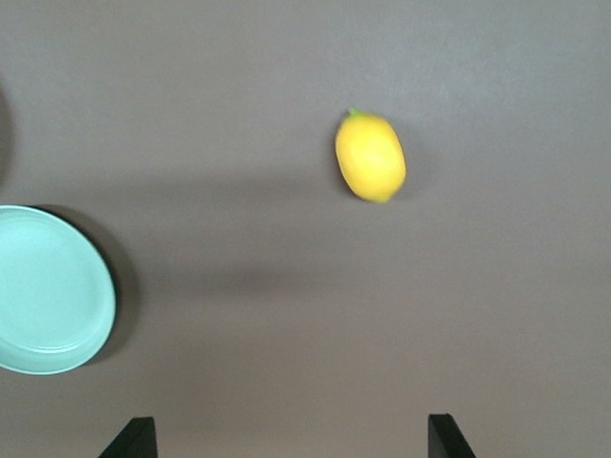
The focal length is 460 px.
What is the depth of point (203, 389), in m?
0.552
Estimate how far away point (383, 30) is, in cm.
43.6
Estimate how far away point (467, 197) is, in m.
0.476
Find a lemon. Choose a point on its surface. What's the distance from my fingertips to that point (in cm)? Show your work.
Where the fingertips would meet: at (293, 421), depth ≈ 16.4 cm
Lemon: at (370, 153), depth ≈ 41.4 cm
Ahead = object depth - fingertip depth = 41.4 - 16.4 = 25.0 cm
Right of the fingertips ≈ 5.2 cm
Down from the fingertips ≈ -15.0 cm
Straight-line distance = √(ahead² + right² + down²) = √(25.0² + 5.2² + (-15.0)²) = 29.6 cm
